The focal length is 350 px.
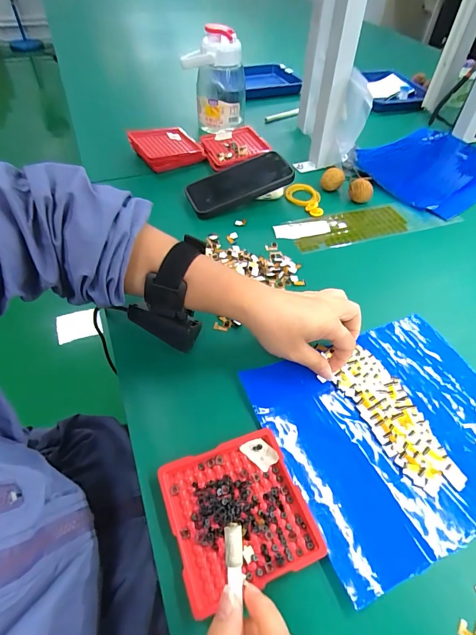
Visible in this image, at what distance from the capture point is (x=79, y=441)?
36.9cm

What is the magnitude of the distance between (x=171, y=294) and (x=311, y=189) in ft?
1.203

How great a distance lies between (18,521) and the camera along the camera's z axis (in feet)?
0.731

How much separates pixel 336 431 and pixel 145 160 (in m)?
0.500

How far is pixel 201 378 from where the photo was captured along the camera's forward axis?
34.7cm

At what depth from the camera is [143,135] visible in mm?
622

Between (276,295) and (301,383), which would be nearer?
(276,295)

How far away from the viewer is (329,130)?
0.581 m

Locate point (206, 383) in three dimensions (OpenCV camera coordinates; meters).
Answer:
(-0.030, 0.064, 0.343)

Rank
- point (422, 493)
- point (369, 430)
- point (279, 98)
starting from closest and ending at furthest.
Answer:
1. point (422, 493)
2. point (369, 430)
3. point (279, 98)

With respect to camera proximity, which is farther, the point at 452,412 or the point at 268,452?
the point at 452,412

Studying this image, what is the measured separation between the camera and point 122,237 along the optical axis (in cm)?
28.0

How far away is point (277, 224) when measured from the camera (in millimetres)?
516

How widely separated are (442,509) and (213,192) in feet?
1.531

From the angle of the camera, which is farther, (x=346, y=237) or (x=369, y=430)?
(x=346, y=237)

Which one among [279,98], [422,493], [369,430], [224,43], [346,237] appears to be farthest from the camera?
[279,98]

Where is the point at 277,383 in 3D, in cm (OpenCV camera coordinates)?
(3.9, 6.5, 34.7)

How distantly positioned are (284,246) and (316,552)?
35.4 cm

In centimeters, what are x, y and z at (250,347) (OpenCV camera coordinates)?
(1.3, 3.2, 37.5)

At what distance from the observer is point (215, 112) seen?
65.5cm

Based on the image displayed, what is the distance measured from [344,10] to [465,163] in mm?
359

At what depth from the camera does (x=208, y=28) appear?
59.6 centimetres

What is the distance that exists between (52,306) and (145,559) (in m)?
1.331
